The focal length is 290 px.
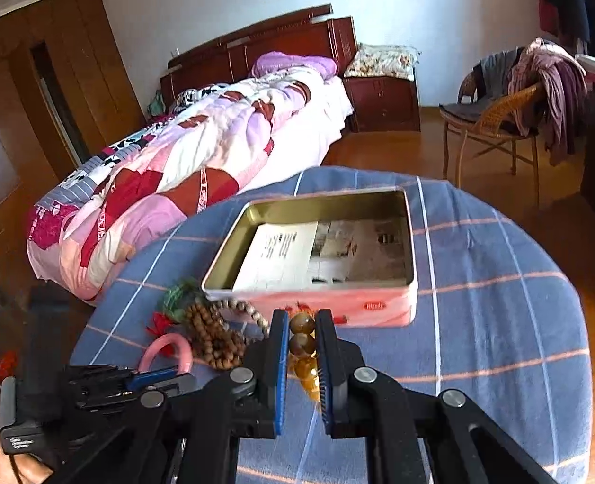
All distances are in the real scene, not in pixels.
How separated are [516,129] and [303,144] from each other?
3.049 ft

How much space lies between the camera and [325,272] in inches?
11.90

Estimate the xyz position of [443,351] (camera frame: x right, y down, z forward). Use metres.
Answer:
(0.116, 0.087, 0.199)

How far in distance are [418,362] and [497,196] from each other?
1330 mm

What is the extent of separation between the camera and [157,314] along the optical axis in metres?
0.293

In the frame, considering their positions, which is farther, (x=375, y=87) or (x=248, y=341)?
(x=375, y=87)

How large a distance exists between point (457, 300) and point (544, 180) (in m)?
1.549

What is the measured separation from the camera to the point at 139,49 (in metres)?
2.441

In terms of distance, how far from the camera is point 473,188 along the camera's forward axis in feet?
4.087

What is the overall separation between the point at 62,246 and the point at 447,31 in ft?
8.741

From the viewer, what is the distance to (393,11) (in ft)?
5.202

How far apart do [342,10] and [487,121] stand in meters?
1.661

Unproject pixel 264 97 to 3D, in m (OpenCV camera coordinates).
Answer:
(-0.146, -0.635, 1.164)

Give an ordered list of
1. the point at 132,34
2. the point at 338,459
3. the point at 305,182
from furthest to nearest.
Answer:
the point at 132,34 > the point at 305,182 > the point at 338,459

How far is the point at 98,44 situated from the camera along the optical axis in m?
2.195

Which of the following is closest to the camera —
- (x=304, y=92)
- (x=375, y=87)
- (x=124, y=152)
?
(x=124, y=152)

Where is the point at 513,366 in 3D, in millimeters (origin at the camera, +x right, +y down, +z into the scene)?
(165, 95, 161)

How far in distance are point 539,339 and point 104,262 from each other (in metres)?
0.914

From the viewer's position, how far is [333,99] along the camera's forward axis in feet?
5.448

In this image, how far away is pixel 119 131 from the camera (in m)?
2.761

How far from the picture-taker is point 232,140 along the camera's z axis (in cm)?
87.8

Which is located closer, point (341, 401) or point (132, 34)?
point (341, 401)

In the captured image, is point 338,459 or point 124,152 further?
point 124,152
